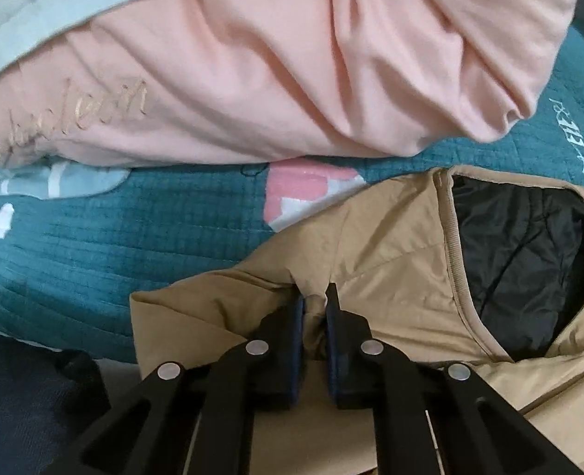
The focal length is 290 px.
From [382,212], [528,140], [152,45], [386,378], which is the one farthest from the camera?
[528,140]

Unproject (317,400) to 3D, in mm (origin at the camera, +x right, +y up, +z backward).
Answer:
(9, -65, -100)

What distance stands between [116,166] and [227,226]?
3.39 inches

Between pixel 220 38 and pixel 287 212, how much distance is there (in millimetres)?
99

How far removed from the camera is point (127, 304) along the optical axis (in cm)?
15.2

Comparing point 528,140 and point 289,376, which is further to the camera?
point 528,140

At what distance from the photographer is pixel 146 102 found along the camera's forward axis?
10.9 cm

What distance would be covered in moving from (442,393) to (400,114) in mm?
102

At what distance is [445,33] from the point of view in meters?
0.074

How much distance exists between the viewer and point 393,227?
129 millimetres

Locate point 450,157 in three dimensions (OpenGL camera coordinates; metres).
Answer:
(0.108, 0.054, -0.166)

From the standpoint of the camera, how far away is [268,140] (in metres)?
0.125

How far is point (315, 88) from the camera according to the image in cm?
9.8

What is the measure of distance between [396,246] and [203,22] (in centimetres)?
13.1

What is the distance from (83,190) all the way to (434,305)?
0.240 metres

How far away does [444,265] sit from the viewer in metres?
0.122

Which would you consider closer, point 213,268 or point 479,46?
point 479,46

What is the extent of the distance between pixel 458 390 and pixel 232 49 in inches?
5.39

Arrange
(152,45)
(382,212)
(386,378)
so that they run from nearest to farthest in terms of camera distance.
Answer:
(386,378) < (152,45) < (382,212)

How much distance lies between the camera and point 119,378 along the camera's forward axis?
12.3cm

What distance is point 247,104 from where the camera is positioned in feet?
0.349

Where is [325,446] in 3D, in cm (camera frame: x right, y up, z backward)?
(1.2, -8.6, -9.3)

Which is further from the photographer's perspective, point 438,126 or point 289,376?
point 438,126
